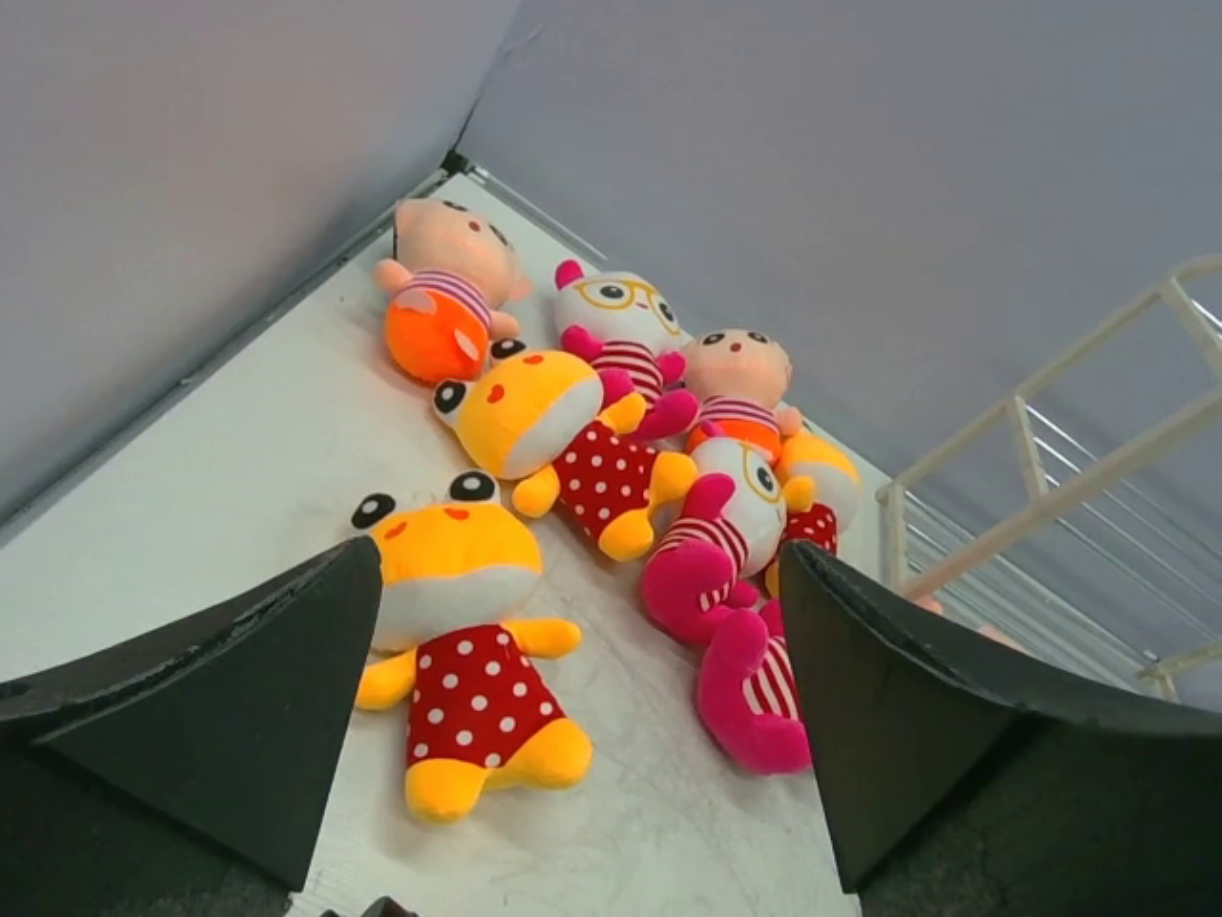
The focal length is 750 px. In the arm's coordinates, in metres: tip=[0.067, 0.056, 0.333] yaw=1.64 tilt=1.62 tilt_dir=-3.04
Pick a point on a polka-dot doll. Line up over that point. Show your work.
Polka-dot doll: pixel (489, 726)
Where the gripper would land: (257, 894)
Error right in the picture ≈ 0.086 m
Error up in the picture ≈ 0.083 m
Picture right, in the arm's axes = (cos(yaw), sin(yaw)) = (cos(1.64), sin(1.64)) = (-0.069, 0.998)
Picture up, in the arm's axes = (-sin(yaw), cos(yaw)) = (-0.998, -0.069)
Move = error right × picture right + error up × picture up = 0.086 × (-0.069, 0.998) + 0.083 × (-0.998, -0.069) = (-0.089, 0.080) m
Target = tip + move = (0.067, 0.056) + (-0.089, 0.080) = (-0.022, 0.136) m
Length of the move = √((-0.089)² + 0.080²) = 0.120 m
Lined up to begin with (within 0.02 m)? 0.120 ≥ 0.02, so no
